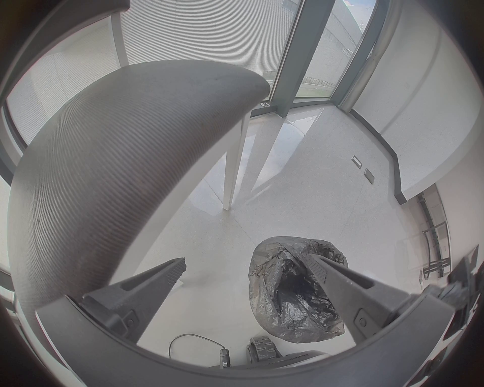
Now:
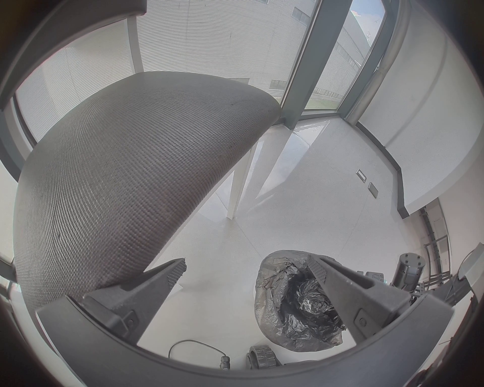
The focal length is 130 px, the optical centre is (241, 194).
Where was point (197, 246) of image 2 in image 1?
[194, 240]
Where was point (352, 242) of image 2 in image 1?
[351, 228]
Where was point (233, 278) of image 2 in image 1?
[232, 271]
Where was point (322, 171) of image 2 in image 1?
[317, 158]
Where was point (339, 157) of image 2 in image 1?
[334, 144]
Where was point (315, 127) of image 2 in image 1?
[308, 116]
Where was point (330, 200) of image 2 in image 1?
[327, 187]
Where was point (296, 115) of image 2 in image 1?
[288, 103]
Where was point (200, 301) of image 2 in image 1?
[200, 295]
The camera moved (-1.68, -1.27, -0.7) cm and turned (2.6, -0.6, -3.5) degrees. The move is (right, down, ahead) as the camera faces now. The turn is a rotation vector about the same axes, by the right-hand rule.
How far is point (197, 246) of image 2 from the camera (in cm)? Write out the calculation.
In image 1: (194, 240)
Lens distortion: small
Corrected for the turn = (194, 240) rotated by (-2.6, 0.6, 3.5) degrees = (192, 244)
Shift in x = 192 − 197 = -5 px, too small to triangulate
Depth ≈ 44.4 cm
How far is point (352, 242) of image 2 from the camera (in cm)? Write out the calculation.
In image 1: (351, 228)
Lens distortion: too large to triangulate
Depth ≈ 56.0 cm
